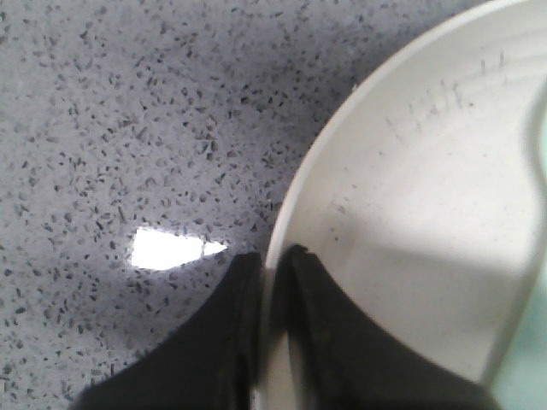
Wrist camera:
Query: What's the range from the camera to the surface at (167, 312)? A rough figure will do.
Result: Roughly 14 cm.
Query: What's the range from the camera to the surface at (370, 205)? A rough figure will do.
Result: Roughly 14 cm.
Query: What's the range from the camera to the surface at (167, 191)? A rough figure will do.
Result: Roughly 14 cm.
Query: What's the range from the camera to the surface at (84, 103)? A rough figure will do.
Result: Roughly 14 cm.
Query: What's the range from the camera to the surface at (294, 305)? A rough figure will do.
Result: Roughly 11 cm.
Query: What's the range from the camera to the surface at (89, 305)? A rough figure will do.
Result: Roughly 14 cm.
